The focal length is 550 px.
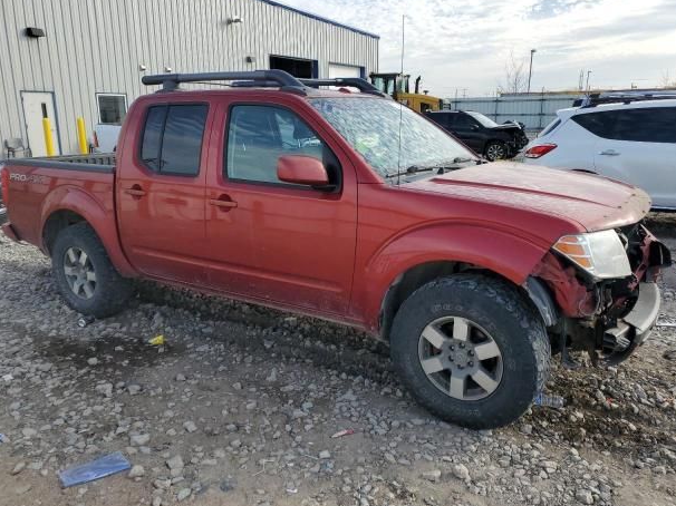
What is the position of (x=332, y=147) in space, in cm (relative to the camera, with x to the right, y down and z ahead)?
(-3, -64, 336)

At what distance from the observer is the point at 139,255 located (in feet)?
14.5

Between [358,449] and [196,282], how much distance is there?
1.84 meters

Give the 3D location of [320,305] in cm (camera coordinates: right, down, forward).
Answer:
(-11, 34, 355)

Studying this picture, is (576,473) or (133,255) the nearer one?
(576,473)

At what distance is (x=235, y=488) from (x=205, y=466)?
25 centimetres

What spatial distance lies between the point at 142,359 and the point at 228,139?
1.74 m

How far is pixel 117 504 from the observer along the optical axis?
260 cm

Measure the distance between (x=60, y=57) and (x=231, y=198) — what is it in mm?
12734

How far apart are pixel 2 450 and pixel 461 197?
9.34 feet

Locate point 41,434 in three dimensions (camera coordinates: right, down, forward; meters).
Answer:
(-1.69, 1.04, 3.16)

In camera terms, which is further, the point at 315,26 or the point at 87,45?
the point at 315,26

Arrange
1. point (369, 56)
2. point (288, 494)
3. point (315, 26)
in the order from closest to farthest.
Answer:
point (288, 494) → point (315, 26) → point (369, 56)

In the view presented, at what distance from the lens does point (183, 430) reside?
10.5ft

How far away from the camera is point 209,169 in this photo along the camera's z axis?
3835 mm

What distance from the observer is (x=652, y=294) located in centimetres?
340

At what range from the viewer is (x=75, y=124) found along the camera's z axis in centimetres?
1440

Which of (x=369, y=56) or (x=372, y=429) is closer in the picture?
(x=372, y=429)

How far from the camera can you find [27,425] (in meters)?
3.25

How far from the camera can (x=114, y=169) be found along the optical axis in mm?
4410

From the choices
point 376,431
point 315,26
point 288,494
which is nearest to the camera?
point 288,494

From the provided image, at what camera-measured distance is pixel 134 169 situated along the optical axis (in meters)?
4.26

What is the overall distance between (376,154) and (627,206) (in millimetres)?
1496
